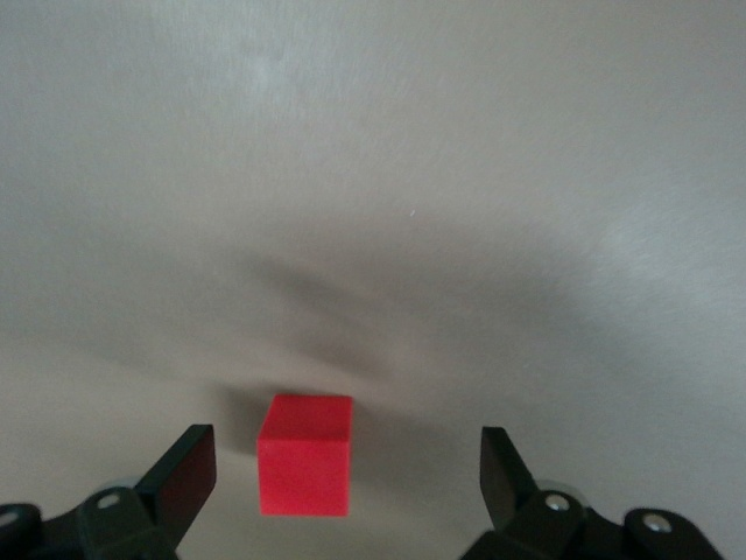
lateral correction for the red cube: left: 16 mm
